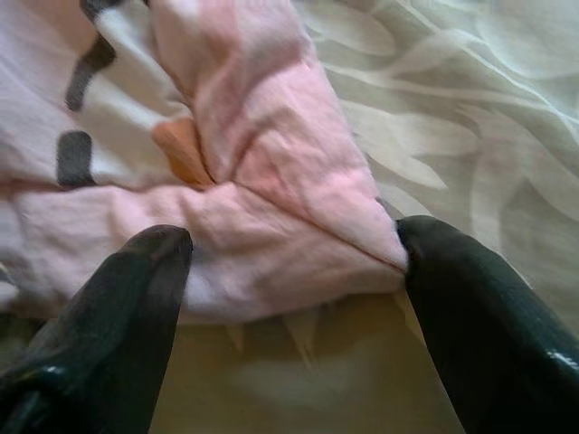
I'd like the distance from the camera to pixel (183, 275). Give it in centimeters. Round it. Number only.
9
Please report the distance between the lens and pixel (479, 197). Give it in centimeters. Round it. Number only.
11
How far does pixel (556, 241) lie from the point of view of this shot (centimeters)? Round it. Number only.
10
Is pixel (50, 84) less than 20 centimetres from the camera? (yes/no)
Yes.
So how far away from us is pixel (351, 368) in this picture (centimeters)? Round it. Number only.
10
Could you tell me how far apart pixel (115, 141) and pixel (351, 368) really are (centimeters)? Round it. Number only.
10
